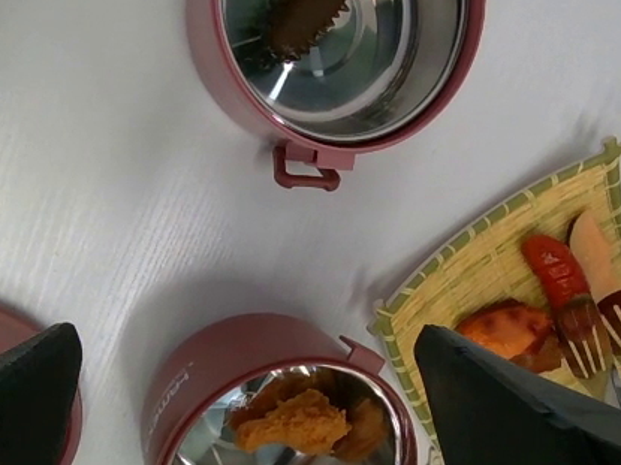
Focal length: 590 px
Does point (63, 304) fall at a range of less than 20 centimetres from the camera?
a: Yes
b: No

b: No

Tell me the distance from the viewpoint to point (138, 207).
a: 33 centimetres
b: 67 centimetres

a: 33 centimetres

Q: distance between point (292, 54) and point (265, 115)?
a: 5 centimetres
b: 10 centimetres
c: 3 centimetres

a: 5 centimetres

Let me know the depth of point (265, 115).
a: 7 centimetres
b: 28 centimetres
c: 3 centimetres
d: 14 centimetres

b: 28 centimetres

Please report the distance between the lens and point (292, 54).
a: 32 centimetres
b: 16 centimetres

a: 32 centimetres

